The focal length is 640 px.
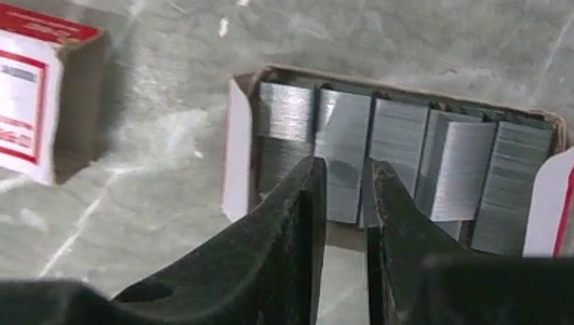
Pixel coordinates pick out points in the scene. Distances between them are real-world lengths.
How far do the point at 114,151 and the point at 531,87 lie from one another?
4.40 inches

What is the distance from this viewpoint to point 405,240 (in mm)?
93

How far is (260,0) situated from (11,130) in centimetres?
7.0

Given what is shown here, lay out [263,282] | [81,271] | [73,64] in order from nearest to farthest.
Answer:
[263,282], [73,64], [81,271]

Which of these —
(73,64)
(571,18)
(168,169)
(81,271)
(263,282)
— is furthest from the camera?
(81,271)

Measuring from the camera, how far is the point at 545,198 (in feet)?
0.48

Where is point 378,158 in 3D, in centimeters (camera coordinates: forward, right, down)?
(15.4, 2.2, -0.1)

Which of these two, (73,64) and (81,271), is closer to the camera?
(73,64)

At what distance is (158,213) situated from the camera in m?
0.19

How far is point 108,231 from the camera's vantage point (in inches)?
7.60

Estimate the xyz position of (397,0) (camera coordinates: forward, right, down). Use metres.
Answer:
(0.146, 0.026, -0.038)

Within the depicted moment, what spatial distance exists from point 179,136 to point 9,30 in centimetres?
4.8

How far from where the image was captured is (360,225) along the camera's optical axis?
6.45 inches

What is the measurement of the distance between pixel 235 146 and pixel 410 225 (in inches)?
2.73

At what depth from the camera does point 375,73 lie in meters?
0.15

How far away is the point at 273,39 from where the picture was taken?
0.16 m

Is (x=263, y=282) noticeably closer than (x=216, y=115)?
Yes

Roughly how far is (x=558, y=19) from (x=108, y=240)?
13.7cm

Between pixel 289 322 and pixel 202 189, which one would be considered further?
pixel 202 189

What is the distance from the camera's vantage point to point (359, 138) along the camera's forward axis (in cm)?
15.4

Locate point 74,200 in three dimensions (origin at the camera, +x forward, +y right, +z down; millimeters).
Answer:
(192, -59, 10)

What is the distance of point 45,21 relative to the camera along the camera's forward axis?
0.17 meters

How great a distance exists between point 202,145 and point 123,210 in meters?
0.03
